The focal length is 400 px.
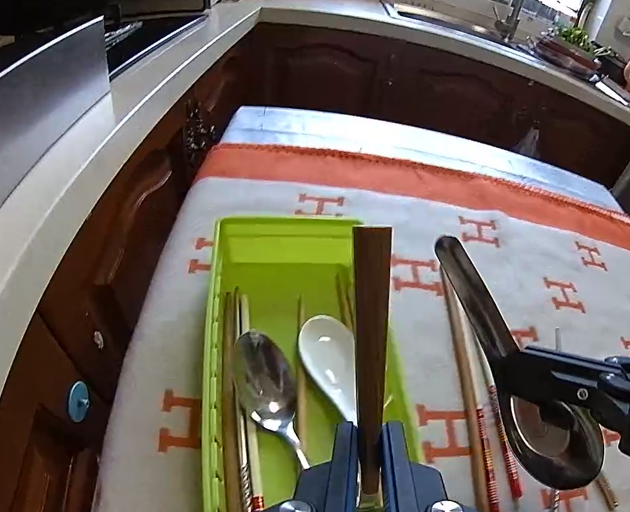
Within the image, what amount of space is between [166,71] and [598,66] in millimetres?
1236

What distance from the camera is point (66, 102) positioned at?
292 mm

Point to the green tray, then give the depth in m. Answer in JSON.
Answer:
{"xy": [212, 349], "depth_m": 0.237}

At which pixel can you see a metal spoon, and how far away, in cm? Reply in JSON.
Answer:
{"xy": [264, 382], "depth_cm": 23.5}

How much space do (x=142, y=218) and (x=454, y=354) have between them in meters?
0.379

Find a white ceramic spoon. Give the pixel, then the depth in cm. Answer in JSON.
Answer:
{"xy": [328, 362], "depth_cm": 26.2}

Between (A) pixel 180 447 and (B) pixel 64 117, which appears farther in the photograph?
(B) pixel 64 117

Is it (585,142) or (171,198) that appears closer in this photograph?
(171,198)

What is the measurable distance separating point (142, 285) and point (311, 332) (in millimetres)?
282

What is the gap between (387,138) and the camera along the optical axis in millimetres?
545

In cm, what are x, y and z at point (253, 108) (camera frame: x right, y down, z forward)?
(-9.7, -22.8, 57.5)

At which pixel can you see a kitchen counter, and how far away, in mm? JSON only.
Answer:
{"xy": [41, 233], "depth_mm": 215}

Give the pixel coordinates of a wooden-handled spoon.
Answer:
(373, 343)

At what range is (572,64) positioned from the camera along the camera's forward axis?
932mm

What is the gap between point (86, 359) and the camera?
31.6cm

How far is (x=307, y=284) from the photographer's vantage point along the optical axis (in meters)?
0.323

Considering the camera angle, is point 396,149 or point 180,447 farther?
point 396,149

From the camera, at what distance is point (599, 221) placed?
497 mm

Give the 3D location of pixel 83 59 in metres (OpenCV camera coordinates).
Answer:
(-0.221, -0.198, 0.297)

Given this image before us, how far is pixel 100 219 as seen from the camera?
0.333m

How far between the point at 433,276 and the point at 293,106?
0.746 metres

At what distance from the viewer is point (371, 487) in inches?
4.22
